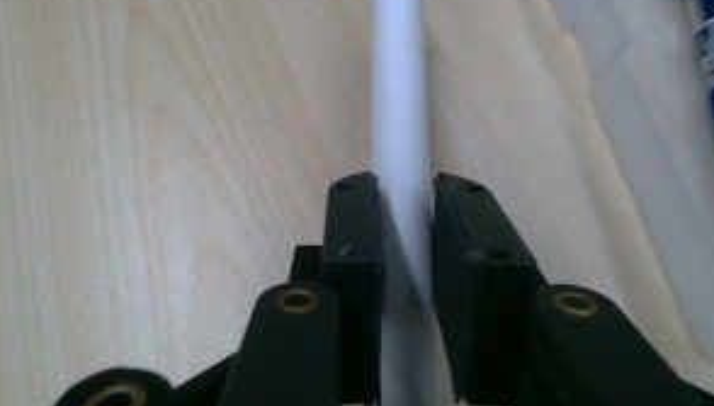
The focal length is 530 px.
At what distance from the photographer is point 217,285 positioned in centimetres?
12.5

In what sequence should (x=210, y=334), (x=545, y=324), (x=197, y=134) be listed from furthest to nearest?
(x=197, y=134) > (x=210, y=334) > (x=545, y=324)

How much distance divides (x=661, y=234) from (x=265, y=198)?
9.7 cm

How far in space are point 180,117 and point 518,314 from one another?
0.354 feet

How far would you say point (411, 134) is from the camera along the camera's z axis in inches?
3.71

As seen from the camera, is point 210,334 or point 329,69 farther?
point 329,69

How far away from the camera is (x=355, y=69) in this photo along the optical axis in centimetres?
14.9

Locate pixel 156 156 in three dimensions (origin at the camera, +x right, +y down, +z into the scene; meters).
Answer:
(-0.053, -0.012, 0.139)

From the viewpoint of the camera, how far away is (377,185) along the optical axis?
0.094 m

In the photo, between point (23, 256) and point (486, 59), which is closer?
point (23, 256)

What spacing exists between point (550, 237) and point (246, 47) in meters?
0.099

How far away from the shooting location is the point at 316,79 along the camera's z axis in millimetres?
148

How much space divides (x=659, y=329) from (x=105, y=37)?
16.7 centimetres

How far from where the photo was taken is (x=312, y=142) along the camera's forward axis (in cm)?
14.0

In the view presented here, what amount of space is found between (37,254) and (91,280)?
0.64 inches

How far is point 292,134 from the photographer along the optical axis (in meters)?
0.141

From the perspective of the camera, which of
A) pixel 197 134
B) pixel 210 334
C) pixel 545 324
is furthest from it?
pixel 197 134

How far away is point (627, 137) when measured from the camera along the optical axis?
13.9 cm

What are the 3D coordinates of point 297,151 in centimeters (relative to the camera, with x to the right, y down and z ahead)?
(-1.6, -1.4, 13.9)

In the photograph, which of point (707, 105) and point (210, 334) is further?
point (707, 105)

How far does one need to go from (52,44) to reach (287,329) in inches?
5.43

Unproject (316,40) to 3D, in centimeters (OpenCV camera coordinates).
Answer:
(-1.2, -4.8, 15.4)

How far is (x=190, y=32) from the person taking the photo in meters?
0.155
